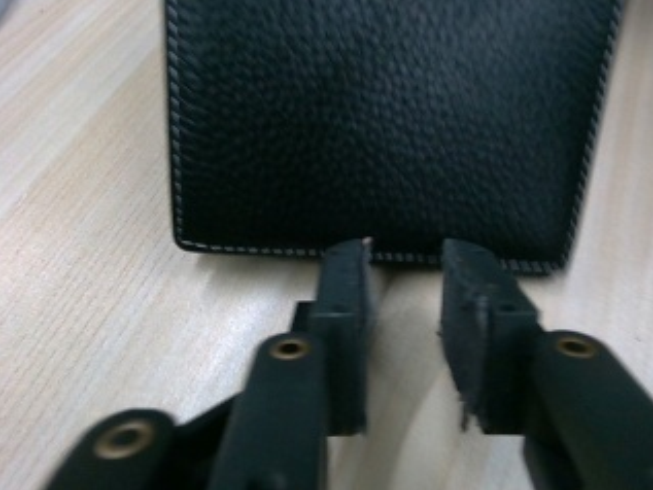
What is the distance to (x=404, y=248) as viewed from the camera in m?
0.095

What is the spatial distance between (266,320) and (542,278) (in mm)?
72

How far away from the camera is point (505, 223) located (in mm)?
92

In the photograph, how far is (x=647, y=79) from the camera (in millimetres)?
137

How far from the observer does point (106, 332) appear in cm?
11.7

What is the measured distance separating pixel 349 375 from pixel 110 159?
0.106 m

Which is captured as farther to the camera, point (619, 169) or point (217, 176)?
point (619, 169)

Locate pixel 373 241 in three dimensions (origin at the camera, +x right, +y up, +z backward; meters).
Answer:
(0.010, 0.001, -0.096)

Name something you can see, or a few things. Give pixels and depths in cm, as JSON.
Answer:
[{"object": "wallet", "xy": [386, 122], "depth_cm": 8.8}]

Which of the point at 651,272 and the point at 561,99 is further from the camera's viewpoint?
the point at 651,272

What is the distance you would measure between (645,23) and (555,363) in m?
0.151

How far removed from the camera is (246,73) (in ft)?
0.288

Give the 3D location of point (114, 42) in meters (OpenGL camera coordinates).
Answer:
(-0.072, 0.069, -0.159)

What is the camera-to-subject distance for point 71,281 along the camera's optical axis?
124 millimetres

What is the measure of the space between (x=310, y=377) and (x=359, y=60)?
6.0cm

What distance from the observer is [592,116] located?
8.7cm

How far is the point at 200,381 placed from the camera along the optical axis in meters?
0.110

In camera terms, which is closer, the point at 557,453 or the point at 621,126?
the point at 557,453
